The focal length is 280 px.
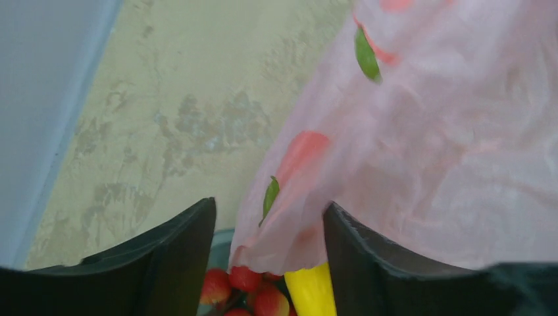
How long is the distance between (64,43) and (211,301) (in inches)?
18.08

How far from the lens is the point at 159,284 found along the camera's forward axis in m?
0.081

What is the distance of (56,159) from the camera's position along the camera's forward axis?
1.474 ft

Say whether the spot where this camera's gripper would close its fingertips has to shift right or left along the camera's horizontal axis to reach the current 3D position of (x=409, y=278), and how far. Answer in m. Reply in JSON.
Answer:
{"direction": "right", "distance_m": 0.032}

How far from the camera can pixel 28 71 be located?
406 mm

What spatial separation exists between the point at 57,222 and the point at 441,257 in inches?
20.35

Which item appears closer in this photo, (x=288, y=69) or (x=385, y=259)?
(x=385, y=259)

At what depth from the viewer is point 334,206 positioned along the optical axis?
0.434ft

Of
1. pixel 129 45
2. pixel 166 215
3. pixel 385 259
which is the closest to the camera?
pixel 385 259

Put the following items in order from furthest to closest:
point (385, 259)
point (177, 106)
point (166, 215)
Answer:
point (177, 106) → point (166, 215) → point (385, 259)

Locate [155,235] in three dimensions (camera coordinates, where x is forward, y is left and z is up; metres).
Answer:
(0.094, 0.043, -0.025)

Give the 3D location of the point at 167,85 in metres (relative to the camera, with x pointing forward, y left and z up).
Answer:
(0.442, 0.182, 0.118)

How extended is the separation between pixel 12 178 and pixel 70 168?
7.0cm

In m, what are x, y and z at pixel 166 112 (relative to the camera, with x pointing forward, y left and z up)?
(0.431, 0.179, 0.073)

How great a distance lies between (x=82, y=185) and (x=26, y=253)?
5.02 inches

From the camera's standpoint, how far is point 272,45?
0.426 metres

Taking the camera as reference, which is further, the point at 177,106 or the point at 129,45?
the point at 129,45

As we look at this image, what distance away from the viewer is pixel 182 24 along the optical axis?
463 millimetres

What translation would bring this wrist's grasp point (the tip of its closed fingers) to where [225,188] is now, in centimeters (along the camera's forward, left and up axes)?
(24.1, 7.2, -1.4)

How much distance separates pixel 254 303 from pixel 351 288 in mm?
229

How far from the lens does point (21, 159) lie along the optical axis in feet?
1.370

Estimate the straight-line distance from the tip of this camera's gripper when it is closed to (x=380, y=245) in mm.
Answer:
71

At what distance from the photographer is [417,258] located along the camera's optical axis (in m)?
0.079

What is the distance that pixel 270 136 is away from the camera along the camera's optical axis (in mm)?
395

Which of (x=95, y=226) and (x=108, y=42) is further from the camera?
(x=108, y=42)

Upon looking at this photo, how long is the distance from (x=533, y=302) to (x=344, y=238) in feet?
0.240

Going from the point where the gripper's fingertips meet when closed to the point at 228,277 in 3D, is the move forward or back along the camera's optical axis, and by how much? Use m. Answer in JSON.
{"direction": "forward", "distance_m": 0.152}
